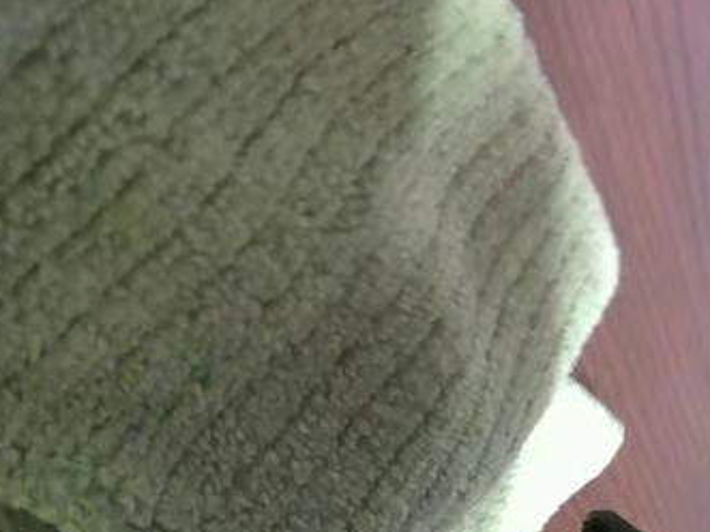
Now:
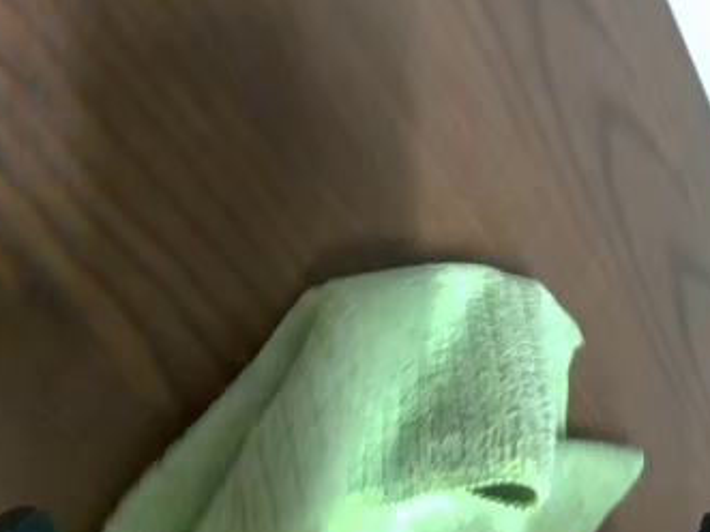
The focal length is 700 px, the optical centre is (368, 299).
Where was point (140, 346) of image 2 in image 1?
out of view
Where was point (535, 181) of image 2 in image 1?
out of view
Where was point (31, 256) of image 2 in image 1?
out of view
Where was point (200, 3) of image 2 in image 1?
out of view
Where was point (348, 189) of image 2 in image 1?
out of view
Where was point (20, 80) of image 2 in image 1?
out of view
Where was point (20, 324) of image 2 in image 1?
out of view
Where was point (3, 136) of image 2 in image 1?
out of view
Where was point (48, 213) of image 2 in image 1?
out of view
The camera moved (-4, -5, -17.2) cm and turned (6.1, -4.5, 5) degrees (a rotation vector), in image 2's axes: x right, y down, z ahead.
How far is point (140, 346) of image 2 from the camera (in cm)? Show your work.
Match in image 1: out of view, so can't triangulate
Estimated depth ≈ 20.6 cm
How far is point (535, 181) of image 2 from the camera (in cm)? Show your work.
Match in image 1: out of view, so can't triangulate
Estimated depth ≈ 32.4 cm
